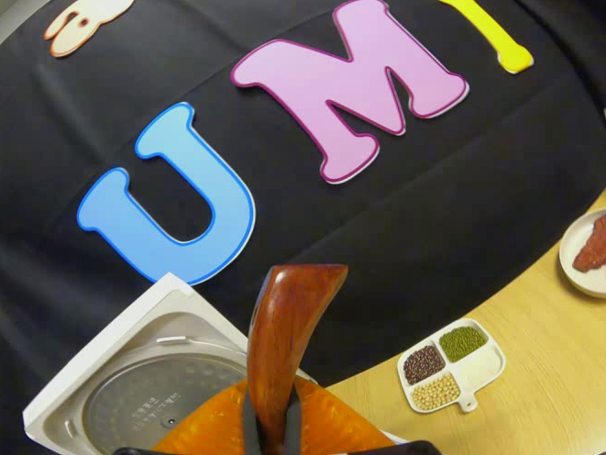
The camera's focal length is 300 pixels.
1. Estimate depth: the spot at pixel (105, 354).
The depth is 5.9 inches.
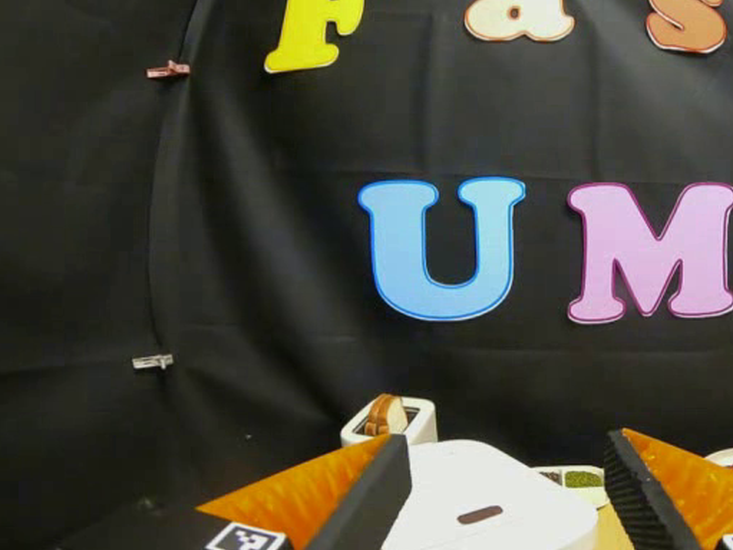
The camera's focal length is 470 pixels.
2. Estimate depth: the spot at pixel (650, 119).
The depth is 28.0 inches.
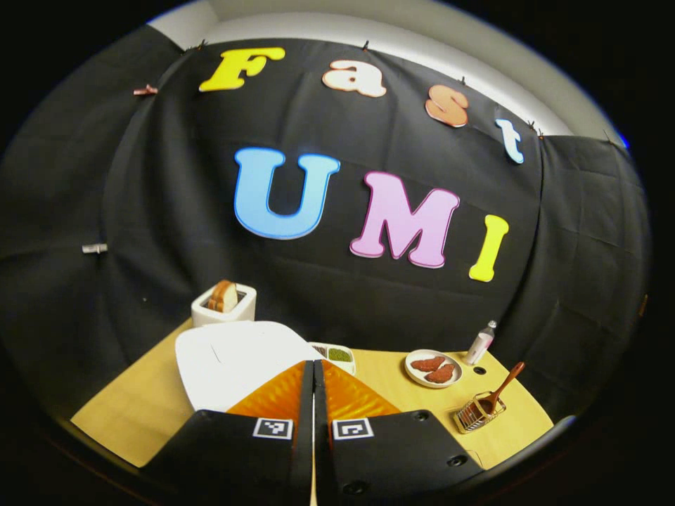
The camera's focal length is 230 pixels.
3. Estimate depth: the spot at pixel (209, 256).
The depth is 25.3 inches.
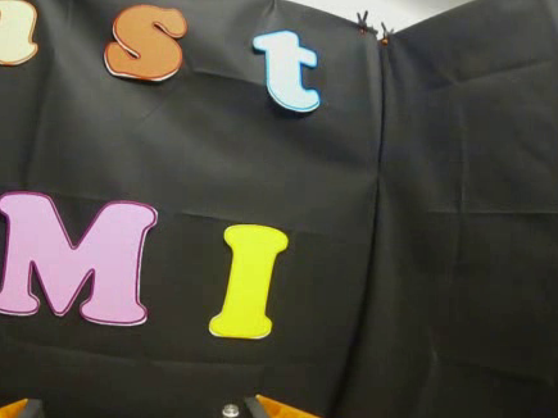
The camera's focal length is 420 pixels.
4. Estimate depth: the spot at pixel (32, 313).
The depth is 29.6 inches.
